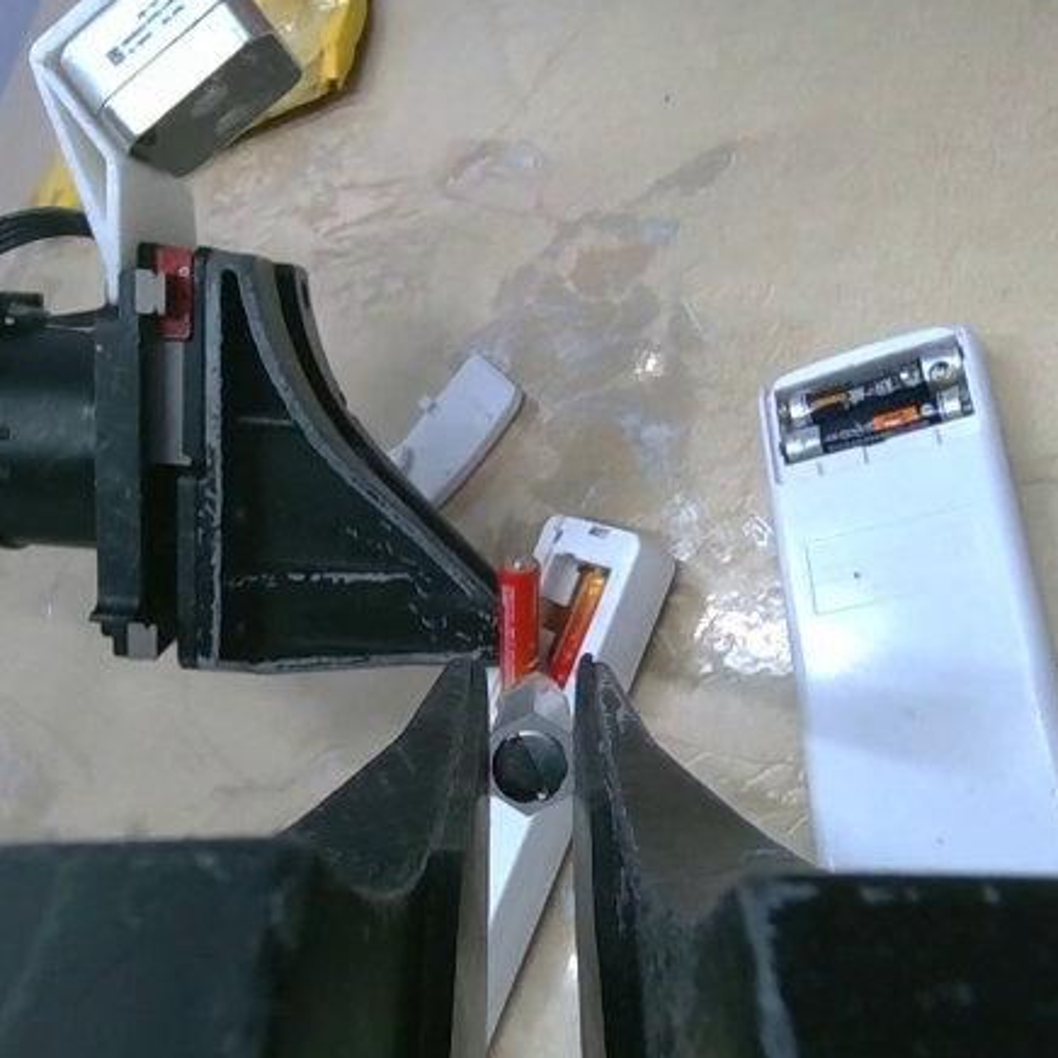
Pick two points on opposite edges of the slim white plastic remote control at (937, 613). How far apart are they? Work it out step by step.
Actual span ≈ 5.3 cm
Edges: (792, 641), (1038, 594)
Apparent span = sqrt((1038 - 792)^2 + (641 - 594)^2) = 250 px
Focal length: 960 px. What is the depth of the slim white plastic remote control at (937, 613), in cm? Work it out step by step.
Distance = focal length * actual span / apparent span = 960 * 5.3 / 250 = 20.4 cm
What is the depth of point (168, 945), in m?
0.032
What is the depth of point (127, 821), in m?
0.359
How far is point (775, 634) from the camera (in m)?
0.243
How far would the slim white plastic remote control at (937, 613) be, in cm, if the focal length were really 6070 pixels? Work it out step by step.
Distance = focal length * actual span / apparent span = 6070 * 5.3 / 250 = 128.7 cm
